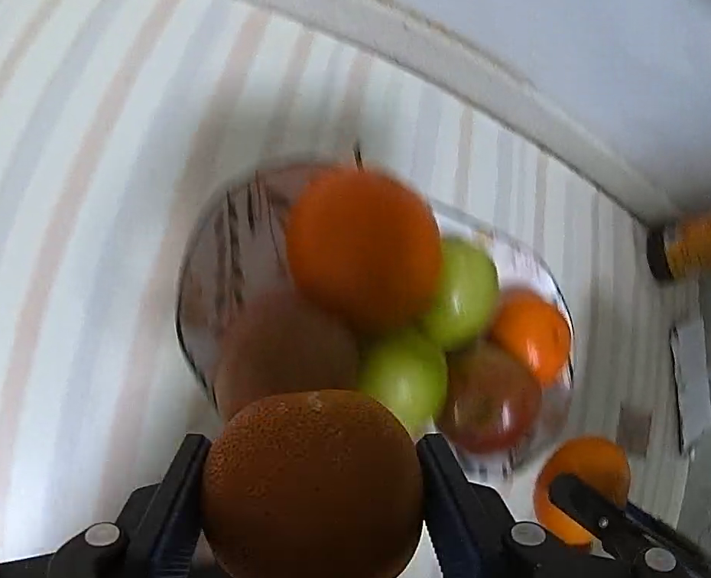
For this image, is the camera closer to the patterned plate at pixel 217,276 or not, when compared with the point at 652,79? yes
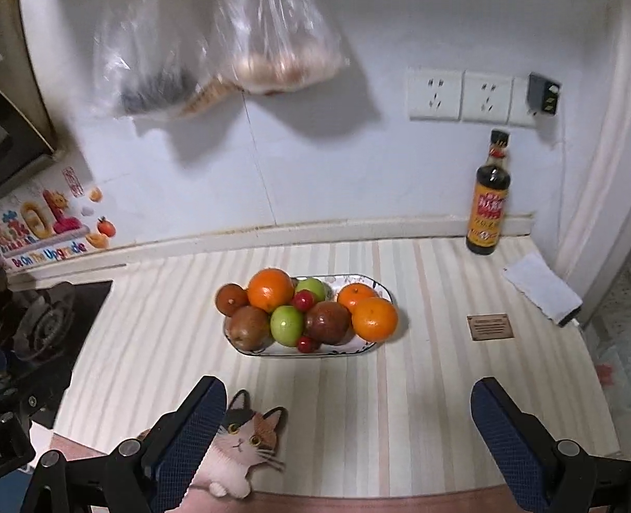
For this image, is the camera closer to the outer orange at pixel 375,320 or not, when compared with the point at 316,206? yes
